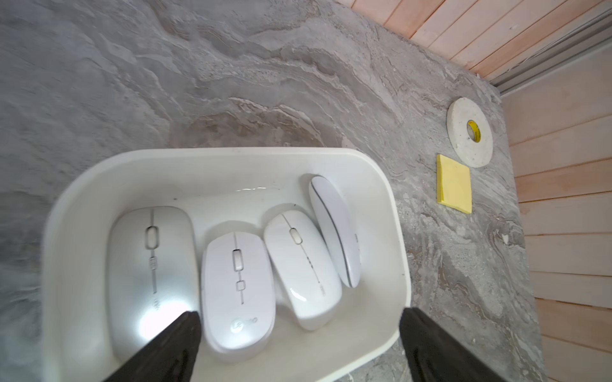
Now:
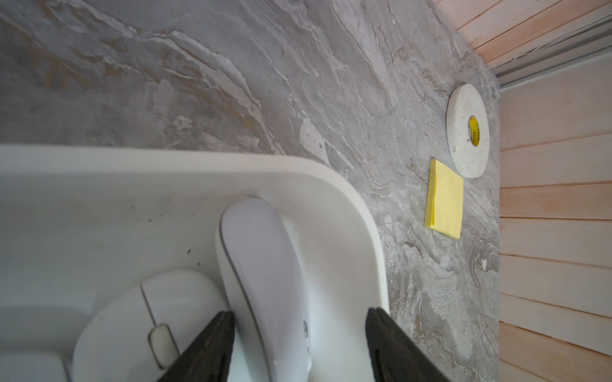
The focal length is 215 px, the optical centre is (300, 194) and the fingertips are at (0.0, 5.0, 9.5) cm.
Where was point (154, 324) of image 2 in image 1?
[290, 227]
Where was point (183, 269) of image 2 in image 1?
[296, 210]
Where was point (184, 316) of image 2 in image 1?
[300, 226]
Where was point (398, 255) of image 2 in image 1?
[417, 221]
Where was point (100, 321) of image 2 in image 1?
[271, 225]
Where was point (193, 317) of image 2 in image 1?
[304, 228]
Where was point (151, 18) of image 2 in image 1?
[271, 101]
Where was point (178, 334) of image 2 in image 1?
[300, 232]
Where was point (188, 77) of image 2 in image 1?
[287, 124]
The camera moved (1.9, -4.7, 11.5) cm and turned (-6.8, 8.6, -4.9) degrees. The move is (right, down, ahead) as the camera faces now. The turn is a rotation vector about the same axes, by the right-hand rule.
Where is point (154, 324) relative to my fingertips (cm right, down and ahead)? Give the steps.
In image 1: (290, 227)
Lens distortion: small
With the camera's turn undone = (290, 227) rotated by (6.8, -8.6, 4.9) degrees = (256, 199)
Shift in y = 199 - 324 = -125 px
Pixels from centre = 199 - 194 = 5 px
Depth = (focal length × move down - pixels from centre × move ahead) / shift = (215 × (-4.7) - 5 × 11.5) / (-125) = (-1010.5 - 57.5) / (-125) = -1068 / (-125) = 8.5 cm
Right of the camera ≈ -5.8 cm
Down from the camera ≈ 4.8 cm
Offset = (right, down, depth) - fingertips = (-5.8, 4.8, 8.5) - (0.0, 5.0, 9.5) = (-5.8, -0.2, -1.0) cm
Would closing now pinch that exact spot? no
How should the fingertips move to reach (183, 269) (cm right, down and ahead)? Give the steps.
In image 1: (296, 210)
Lens distortion: small
With the camera's turn undone = (296, 210) rotated by (6.8, -8.6, 4.9) degrees = (263, 183)
Shift in y = 183 - 269 = -86 px
Pixels from centre = 183 - 194 = -11 px
Depth = (focal length × move down - pixels from centre × move ahead) / shift = (215 × (-4.7) - (-11) × 11.5) / (-86) = (-1010.5 - (-126.5)) / (-86) = -884 / (-86) = 10.3 cm
Right of the camera ≈ -5.6 cm
Down from the camera ≈ 3.3 cm
Offset = (right, down, depth) - fingertips = (-5.6, 3.3, 10.3) - (0.0, 5.0, 9.5) = (-5.6, -1.7, 0.8) cm
Would closing now pinch that exact spot? no
